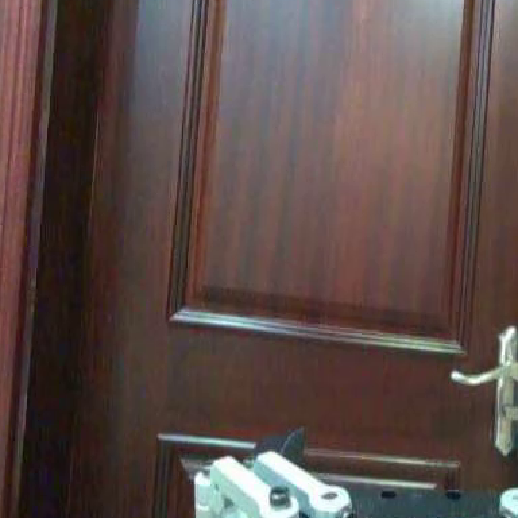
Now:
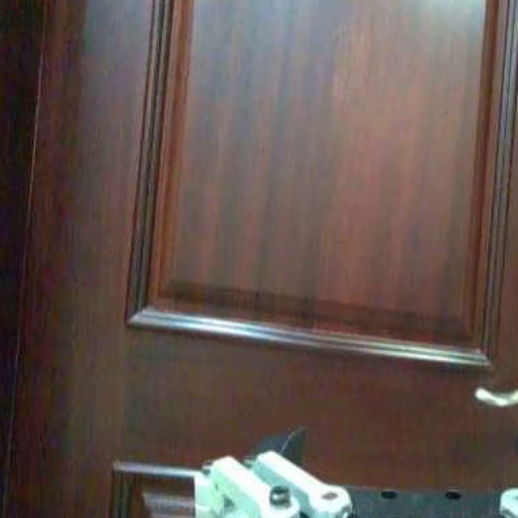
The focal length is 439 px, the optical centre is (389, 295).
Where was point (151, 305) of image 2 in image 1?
[187, 305]
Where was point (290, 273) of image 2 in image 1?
[300, 278]
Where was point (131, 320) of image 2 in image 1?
[171, 318]
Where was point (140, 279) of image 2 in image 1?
[179, 283]
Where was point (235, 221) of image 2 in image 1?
[255, 236]
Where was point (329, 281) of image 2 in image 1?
[332, 284]
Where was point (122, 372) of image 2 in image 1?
[164, 360]
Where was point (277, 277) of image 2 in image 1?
[289, 281]
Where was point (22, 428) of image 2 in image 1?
[84, 405]
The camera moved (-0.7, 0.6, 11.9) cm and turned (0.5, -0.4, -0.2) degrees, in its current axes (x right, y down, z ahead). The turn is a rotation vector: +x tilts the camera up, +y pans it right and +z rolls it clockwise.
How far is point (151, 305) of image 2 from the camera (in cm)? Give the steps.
Same point in image 1: (187, 305)
Lens distortion: small
With the camera's turn undone = (187, 305) rotated by (-0.5, 0.4, 0.2) degrees = (191, 308)
Parallax in x = 191 − 151 = 40 px
Pixels from centre = 191 − 389 = -198 px
Depth = (focal length × move right − pixels from centre × move ahead) / parallax = (439 × (-0.7) − (-198) × 11.9) / 40 = (-307.3 − (-2356.2)) / 40 = 2048.9 / 40 = 51.2 cm
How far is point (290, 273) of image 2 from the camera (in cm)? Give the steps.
Same point in image 1: (300, 278)
Lens distortion: small, but non-square pixels can throw off triangulation
Estimated depth ≈ 52.8 cm
